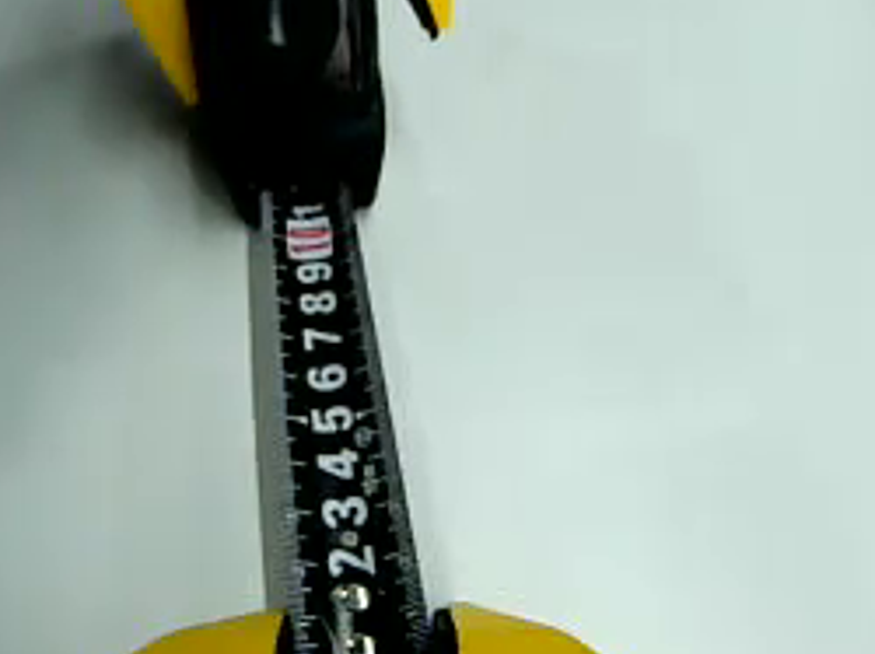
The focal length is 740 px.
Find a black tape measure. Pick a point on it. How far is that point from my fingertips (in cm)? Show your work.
Where the fingertips would meet: at (387, 584), depth ≈ 12.5 cm
Black tape measure: at (351, 596), depth ≈ 11.8 cm
Forward = object depth − fingertip depth = 11.8 − 12.5 = -0.7 cm
Right of the fingertips ≈ -0.6 cm
Down from the fingertips ≈ -0.2 cm
Straight-line distance = √(forward² + right² + down²) = √((-0.7)² + (-0.6)² + (-0.2)²) = 0.9 cm
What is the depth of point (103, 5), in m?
0.29
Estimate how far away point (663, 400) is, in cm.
15.7
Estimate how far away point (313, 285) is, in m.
0.17
